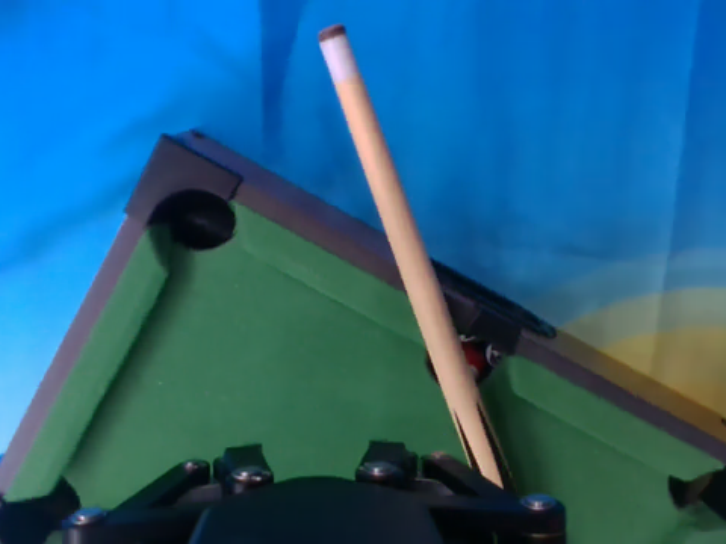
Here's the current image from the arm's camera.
[request] Camera distance of the surface at (648, 182)?
[reply] around 0.381 m
[request] Is it the surface at (560, 494) or the cue at (407, 248) that's farther from the camera?
[reply] the surface at (560, 494)
[request] The surface at (12, 170): how much farther than the surface at (124, 272)?
[reply] around 0.055 m
[request] Distance, the cue at (407, 248) to the surface at (124, 272)?
[reply] around 0.129 m
[request] What depth would a depth sensor at the camera report for the surface at (664, 74)?
[reply] around 0.367 m
[request] What's the range from the camera to the surface at (431, 393)?
[reply] around 0.345 m
[request] Estimate the camera's range to the surface at (496, 399).
[reply] around 0.348 m
[request] Measure the straight-line distance from the surface at (560, 494) to the surface at (12, 170).
[reply] around 0.336 m
